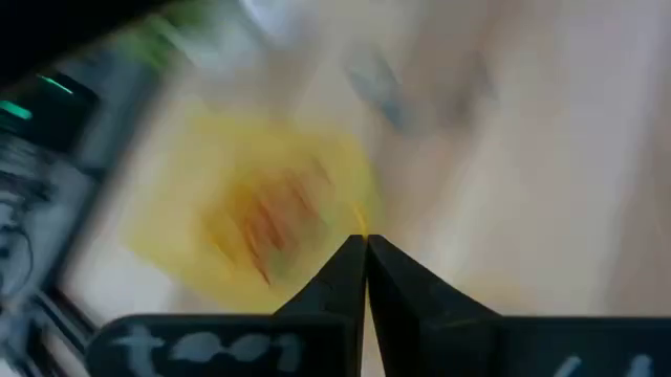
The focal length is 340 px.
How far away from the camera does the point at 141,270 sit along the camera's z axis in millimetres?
345

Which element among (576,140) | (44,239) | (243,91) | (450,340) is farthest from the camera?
(44,239)

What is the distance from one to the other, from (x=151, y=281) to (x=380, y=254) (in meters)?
0.32

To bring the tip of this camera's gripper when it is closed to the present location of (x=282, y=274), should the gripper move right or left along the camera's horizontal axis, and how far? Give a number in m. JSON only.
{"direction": "left", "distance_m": 0.053}

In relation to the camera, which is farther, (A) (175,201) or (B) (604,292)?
(A) (175,201)

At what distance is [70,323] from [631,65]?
52.1cm

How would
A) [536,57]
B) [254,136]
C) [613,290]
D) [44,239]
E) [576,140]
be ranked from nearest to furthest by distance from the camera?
[613,290] < [576,140] < [536,57] < [254,136] < [44,239]

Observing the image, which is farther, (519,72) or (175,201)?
(175,201)

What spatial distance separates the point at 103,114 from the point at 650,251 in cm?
54.7

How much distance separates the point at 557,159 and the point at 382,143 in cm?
11.7

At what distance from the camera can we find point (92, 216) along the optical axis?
16.44 inches

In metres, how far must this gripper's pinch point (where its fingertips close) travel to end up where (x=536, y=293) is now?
0.13

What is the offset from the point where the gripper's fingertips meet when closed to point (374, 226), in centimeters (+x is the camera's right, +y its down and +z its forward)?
(1.7, 0.6, 13.6)

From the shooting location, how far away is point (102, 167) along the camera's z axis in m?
0.42

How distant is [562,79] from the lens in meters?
0.22

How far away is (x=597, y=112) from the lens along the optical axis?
0.20 meters

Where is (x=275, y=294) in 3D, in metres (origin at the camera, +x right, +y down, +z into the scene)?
(-0.048, 0.080, 0.263)

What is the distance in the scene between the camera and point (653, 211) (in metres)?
0.18

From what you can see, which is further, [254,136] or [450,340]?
[254,136]

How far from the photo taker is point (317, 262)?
25.6 cm

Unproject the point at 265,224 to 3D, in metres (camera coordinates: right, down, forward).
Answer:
(-0.061, 0.028, 0.290)

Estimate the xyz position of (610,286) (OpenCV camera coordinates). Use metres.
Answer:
(0.143, 0.049, 0.176)

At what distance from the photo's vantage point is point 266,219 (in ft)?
0.96

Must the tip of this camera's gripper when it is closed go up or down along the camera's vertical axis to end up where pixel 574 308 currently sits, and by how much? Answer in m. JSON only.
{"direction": "down", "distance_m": 0.043}

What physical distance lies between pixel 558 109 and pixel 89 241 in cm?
49.1

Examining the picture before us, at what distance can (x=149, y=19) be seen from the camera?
0.928ft

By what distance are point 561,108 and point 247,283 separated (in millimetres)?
259
